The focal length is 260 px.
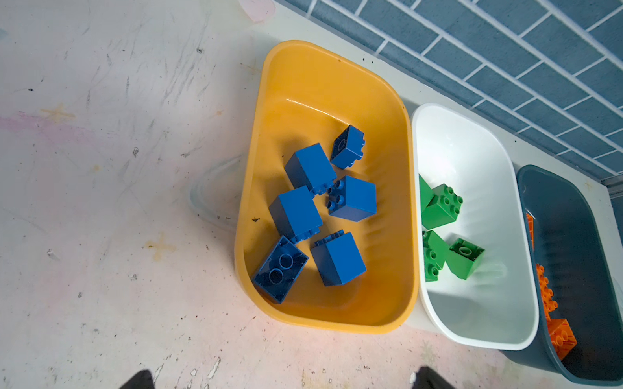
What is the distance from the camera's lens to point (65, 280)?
0.174 m

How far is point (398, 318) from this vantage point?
0.707 ft

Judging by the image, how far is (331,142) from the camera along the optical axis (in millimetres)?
331

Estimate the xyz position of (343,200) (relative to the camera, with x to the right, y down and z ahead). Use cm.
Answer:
(3.1, 0.7, 27.5)

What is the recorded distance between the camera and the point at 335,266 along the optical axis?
24.2cm

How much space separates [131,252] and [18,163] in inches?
4.21

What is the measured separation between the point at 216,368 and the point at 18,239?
17.5cm

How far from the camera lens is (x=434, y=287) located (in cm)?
33.0

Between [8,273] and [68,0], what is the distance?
0.796 feet

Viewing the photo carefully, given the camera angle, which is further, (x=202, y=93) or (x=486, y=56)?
(x=486, y=56)

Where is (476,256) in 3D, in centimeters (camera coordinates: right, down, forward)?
(19.5, 7.2, 33.5)

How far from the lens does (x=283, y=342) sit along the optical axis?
23.1 cm

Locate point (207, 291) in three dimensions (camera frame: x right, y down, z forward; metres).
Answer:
(-0.092, 0.080, 0.216)

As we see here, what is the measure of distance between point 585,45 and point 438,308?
405 millimetres

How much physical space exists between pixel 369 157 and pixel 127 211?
10.43 inches

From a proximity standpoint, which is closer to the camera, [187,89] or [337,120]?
[187,89]

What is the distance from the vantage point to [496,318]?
1.032ft

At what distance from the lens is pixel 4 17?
220 millimetres

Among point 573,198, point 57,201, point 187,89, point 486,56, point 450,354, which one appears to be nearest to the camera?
point 57,201

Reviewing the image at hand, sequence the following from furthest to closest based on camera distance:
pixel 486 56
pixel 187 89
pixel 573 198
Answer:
pixel 486 56 → pixel 573 198 → pixel 187 89

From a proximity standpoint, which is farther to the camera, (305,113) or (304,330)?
(305,113)

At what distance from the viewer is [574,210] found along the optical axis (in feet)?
1.375

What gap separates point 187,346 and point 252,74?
0.276 meters
